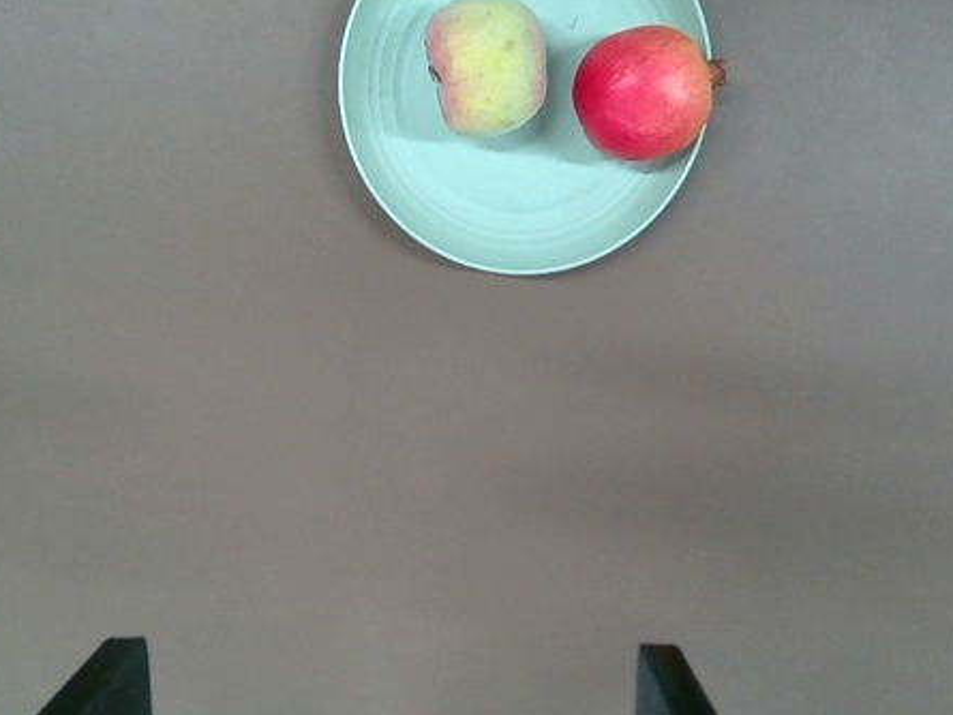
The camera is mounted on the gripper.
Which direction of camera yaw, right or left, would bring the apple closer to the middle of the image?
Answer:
Right
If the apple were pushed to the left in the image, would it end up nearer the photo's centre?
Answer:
Yes
